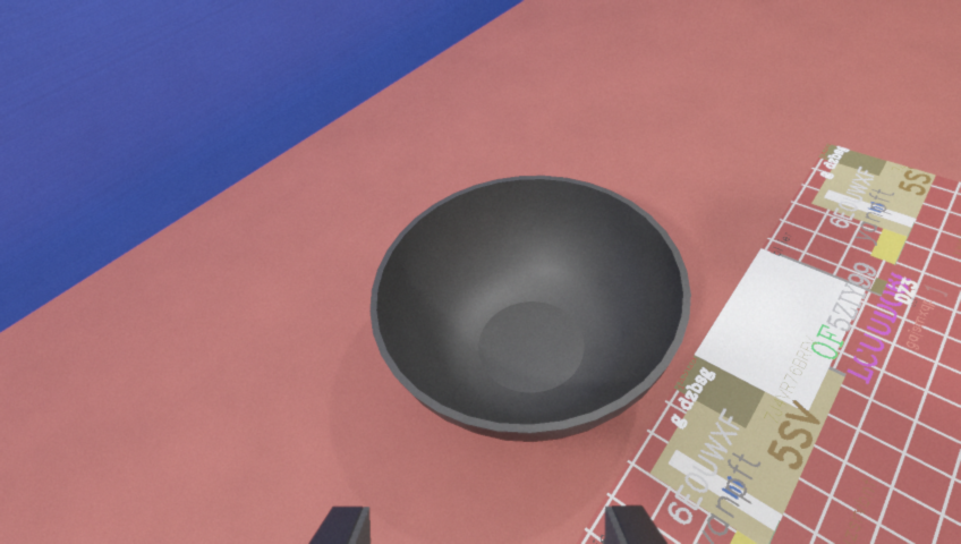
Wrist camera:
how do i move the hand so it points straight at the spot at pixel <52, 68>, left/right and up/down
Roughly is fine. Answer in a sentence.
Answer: Slide 26 cm to the left and 16 cm up.
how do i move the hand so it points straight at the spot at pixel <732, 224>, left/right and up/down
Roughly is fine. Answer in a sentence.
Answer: Slide 14 cm to the right and 7 cm up.
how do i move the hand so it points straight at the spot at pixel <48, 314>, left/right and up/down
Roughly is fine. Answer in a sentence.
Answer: Slide 27 cm to the left and 1 cm up.
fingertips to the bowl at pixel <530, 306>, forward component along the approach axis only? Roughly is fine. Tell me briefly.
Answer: 16 cm along the approach axis.
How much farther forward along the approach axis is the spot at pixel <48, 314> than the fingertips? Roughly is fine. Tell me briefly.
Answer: 20 cm in the pointing direction.
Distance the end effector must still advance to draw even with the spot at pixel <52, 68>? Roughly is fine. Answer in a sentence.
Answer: I'd say 21 cm.
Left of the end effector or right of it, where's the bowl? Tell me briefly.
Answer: The bowl? right.
